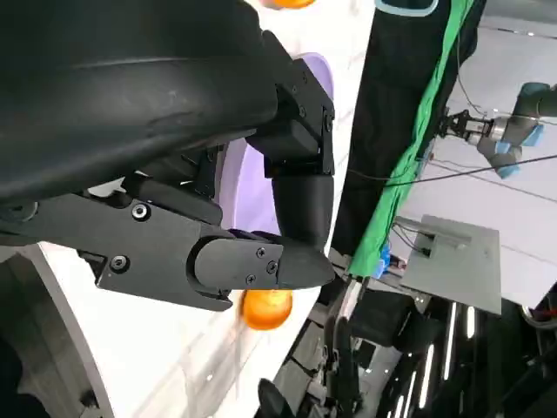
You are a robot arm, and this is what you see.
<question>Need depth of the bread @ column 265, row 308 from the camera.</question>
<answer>42.0 centimetres</answer>
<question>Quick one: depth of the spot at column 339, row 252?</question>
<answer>103.9 centimetres</answer>
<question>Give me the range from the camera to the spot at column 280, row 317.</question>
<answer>43.7 centimetres</answer>
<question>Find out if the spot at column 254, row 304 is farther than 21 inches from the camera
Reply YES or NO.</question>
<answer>NO</answer>
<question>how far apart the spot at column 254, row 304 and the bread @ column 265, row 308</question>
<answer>1.7 centimetres</answer>
